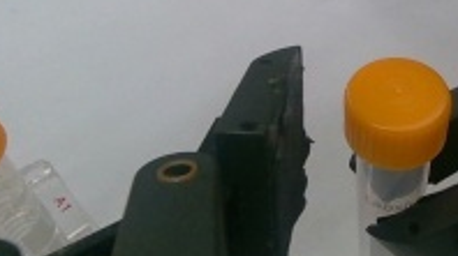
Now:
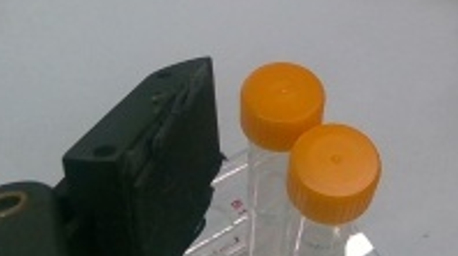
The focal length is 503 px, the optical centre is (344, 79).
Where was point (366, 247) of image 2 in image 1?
out of view
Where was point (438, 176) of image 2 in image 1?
hidden
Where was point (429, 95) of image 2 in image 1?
hidden
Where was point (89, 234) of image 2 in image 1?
on the gripper
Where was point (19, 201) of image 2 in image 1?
on the gripper
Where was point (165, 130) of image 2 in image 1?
on the gripper
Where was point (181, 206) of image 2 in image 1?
on the gripper
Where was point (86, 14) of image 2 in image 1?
out of view
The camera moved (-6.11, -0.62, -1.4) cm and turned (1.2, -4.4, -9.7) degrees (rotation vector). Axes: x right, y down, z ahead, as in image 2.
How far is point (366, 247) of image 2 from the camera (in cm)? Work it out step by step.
Same point in image 1: out of view, so can't triangulate
Estimated depth ≈ 22.5 cm
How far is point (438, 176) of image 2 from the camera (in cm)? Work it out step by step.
Same point in image 1: hidden, so can't triangulate
Estimated depth ≈ 25.6 cm
